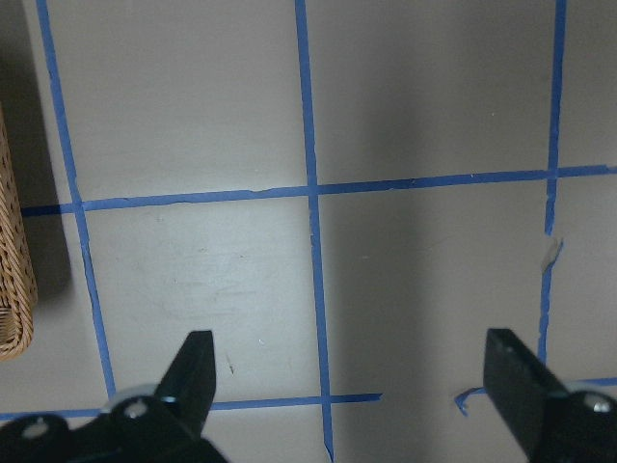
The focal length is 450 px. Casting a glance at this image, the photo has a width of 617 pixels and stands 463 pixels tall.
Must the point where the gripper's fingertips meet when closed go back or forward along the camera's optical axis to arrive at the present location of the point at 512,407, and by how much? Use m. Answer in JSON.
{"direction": "back", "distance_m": 0.036}

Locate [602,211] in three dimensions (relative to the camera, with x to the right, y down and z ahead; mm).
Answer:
(289, -18, 455)

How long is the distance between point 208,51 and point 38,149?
0.195 meters

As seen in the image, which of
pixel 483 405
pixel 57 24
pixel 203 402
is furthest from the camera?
pixel 483 405

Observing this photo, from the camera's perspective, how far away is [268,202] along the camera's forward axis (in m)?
0.454

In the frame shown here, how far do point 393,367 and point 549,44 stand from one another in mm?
358

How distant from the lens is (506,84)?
1.404 ft

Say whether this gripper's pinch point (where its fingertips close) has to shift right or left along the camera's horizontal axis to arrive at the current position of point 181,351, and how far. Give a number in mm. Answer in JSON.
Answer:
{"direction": "left", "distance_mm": 49}

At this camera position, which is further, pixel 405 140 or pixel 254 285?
pixel 254 285

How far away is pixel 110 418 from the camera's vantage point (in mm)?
96

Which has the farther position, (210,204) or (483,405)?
(483,405)

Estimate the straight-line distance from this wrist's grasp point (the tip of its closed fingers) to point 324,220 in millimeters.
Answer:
303

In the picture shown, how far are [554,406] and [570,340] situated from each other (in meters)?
0.447

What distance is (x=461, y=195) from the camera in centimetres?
45.2

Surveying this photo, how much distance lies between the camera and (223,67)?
42.5cm

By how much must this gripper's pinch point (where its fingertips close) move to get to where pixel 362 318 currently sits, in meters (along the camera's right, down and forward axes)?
(0.038, 0.056, 0.324)

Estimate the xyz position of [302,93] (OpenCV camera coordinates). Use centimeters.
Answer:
(-1.3, -13.0, 43.0)

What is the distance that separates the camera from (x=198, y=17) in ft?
1.361

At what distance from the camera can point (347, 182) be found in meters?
0.450

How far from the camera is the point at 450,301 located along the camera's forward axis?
1.568ft

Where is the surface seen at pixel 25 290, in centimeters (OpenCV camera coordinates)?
(-27.1, 5.7, 41.9)

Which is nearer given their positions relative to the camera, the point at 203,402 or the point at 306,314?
the point at 203,402

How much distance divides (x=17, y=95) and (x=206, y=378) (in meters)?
0.426

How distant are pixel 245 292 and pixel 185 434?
39.5 cm

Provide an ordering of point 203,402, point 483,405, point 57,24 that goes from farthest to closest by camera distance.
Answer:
1. point 483,405
2. point 57,24
3. point 203,402

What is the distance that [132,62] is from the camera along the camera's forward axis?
42.3 cm

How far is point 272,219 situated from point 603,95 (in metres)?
0.341
